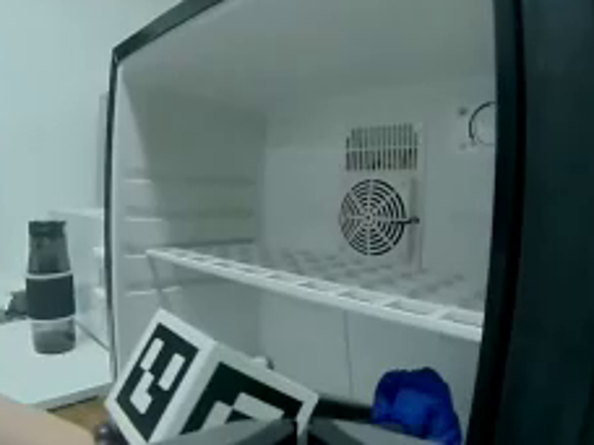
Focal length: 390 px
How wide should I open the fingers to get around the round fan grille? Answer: 7.2 centimetres
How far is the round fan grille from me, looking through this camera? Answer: 40.7 centimetres
